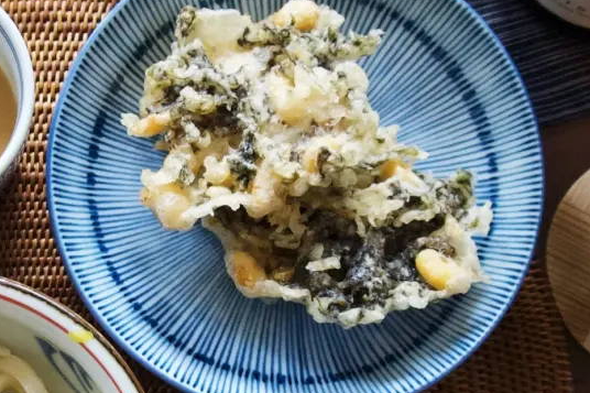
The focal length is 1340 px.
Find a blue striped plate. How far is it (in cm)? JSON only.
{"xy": [188, 266], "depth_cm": 46.4}
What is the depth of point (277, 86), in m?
0.44
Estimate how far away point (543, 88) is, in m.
0.48
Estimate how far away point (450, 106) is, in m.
0.47
